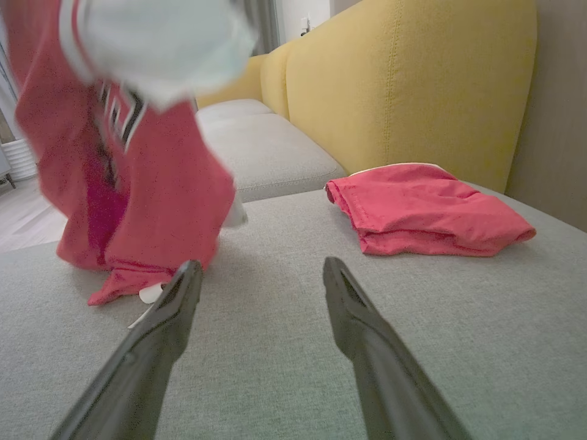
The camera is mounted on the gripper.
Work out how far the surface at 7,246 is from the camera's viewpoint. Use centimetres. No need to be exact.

Close to 133 centimetres.

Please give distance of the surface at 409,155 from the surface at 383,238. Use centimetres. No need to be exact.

Somewhere around 38 centimetres.

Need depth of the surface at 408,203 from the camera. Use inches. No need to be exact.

13 inches from the camera.

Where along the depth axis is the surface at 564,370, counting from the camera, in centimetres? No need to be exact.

Maybe 19 centimetres.

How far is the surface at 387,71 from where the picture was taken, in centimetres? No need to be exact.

Somewhere near 59 centimetres.

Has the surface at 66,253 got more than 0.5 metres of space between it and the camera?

No

